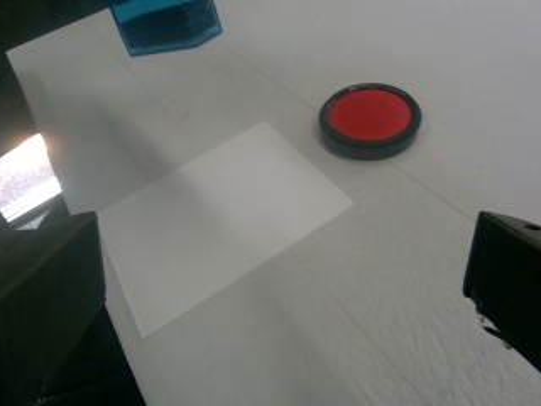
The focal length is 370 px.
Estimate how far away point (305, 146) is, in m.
0.27
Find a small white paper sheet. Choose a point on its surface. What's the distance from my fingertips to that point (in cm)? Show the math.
Where the fingertips would meet: at (278, 230), depth ≈ 11.2 cm
Small white paper sheet: at (222, 215), depth ≈ 24.2 cm
Ahead = object depth - fingertip depth = 24.2 - 11.2 = 13.0 cm
Right of the fingertips ≈ -2.6 cm
Down from the fingertips ≈ 0.0 cm
Straight-line distance = √(ahead² + right² + down²) = √(13.0² + (-2.6)² + 0.0²) = 13.3 cm
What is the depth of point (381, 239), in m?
0.21
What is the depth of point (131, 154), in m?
0.30
